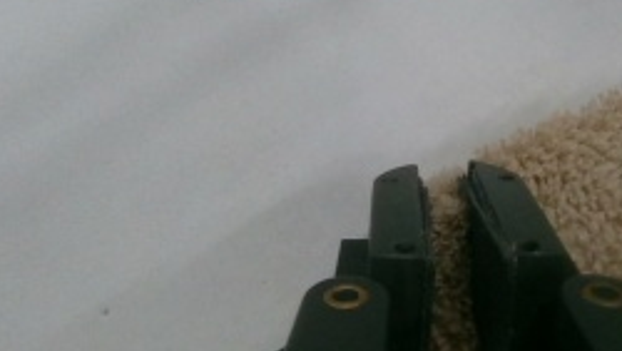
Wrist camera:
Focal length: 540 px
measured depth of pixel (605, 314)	5.8 centimeters
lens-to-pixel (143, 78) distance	12.7 centimeters
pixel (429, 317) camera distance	7.5 centimeters
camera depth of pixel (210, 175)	11.8 centimeters
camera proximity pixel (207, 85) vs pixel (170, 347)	Pixel (170, 347)
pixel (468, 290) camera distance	8.8 centimeters
